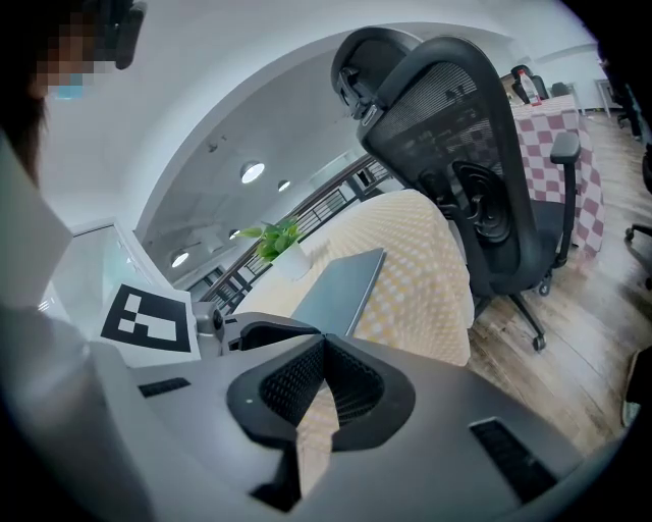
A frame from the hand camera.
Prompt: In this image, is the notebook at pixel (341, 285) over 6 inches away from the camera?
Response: Yes.

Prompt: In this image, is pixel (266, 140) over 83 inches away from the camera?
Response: Yes.

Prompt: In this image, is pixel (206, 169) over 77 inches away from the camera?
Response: Yes.

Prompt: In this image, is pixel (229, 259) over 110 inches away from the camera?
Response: Yes.

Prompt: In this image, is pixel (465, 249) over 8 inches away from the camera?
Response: Yes.

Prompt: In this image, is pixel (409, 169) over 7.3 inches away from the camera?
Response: Yes.

